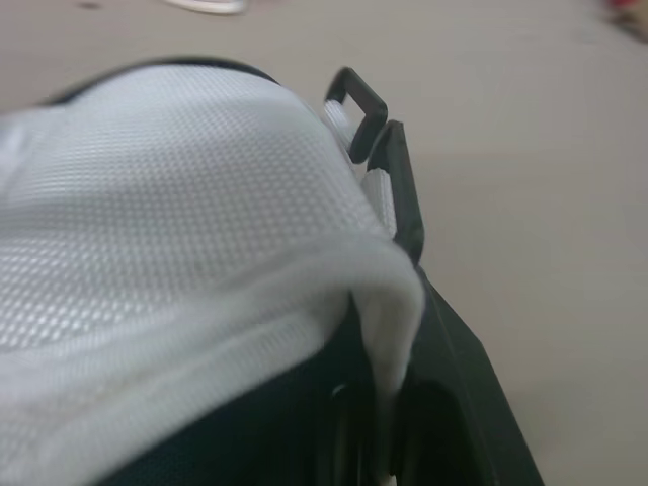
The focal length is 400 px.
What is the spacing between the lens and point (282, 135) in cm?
7.0

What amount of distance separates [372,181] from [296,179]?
17 millimetres

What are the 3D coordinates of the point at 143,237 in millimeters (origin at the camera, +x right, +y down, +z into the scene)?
(-28, -1, 62)

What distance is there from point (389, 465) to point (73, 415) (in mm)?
48

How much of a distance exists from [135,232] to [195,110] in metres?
0.03

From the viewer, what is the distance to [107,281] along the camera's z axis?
6.1cm

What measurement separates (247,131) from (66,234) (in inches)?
1.36

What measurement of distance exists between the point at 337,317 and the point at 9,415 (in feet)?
0.16

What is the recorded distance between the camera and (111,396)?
5.8cm

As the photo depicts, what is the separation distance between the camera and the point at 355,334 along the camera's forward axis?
0.06 metres

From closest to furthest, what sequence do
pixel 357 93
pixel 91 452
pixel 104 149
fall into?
pixel 91 452, pixel 104 149, pixel 357 93

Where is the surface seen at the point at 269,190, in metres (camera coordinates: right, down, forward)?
(-0.009, -0.008, 0.062)

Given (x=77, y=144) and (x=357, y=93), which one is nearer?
(x=77, y=144)

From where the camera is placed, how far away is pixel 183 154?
7.0cm

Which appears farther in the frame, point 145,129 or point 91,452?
point 145,129

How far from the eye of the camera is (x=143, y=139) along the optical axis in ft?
0.25

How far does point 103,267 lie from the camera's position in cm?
6.1

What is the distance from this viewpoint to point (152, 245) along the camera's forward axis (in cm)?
6.1

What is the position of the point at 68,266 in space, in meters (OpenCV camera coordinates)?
(-0.040, 0.004, 0.062)

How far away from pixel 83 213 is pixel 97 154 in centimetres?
1.6

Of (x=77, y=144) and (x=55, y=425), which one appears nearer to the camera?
(x=55, y=425)

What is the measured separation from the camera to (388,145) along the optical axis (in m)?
0.08

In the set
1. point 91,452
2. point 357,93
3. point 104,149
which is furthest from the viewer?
point 357,93
